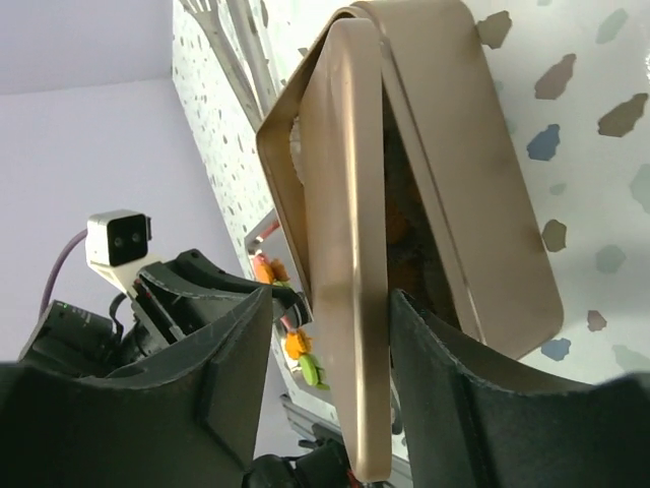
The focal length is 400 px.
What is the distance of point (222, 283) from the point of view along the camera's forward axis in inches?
13.57

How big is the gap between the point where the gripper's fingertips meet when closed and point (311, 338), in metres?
0.416

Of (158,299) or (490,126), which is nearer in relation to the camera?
(490,126)

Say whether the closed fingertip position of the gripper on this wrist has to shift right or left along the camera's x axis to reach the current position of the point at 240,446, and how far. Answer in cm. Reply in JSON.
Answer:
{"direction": "left", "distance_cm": 2.2}

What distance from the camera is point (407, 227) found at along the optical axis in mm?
249

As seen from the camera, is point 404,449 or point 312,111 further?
point 404,449

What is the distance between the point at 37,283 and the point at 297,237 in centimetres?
64.1

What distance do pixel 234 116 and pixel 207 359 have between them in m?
0.511

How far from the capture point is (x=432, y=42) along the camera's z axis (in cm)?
17.3

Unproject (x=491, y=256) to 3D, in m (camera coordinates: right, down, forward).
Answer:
(0.068, 0.003, 0.171)

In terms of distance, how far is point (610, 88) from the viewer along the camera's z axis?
0.144m

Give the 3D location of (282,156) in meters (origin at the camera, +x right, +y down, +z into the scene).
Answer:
(-0.040, -0.075, 0.319)

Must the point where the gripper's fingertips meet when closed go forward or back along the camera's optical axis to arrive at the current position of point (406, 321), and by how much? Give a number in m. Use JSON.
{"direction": "back", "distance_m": 0.038}

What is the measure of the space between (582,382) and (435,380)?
0.043 meters

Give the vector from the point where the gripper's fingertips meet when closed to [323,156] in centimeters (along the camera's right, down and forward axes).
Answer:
(-0.3, -6.2, 3.6)

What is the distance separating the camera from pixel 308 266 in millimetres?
315

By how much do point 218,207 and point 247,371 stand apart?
79.3 cm

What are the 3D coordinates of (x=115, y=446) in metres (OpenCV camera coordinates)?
(-0.028, 0.025, 0.050)

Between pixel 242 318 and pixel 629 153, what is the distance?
0.150 meters

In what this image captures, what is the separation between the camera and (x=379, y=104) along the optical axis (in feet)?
0.440

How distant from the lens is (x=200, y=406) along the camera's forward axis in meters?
0.071

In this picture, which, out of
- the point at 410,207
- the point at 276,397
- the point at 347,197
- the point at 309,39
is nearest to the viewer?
the point at 347,197

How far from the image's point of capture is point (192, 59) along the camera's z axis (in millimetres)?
634

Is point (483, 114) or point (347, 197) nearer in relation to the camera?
point (347, 197)

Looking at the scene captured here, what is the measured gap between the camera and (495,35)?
177 mm

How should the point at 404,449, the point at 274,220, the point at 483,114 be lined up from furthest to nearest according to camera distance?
the point at 274,220, the point at 404,449, the point at 483,114

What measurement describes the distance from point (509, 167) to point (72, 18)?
2.494 ft
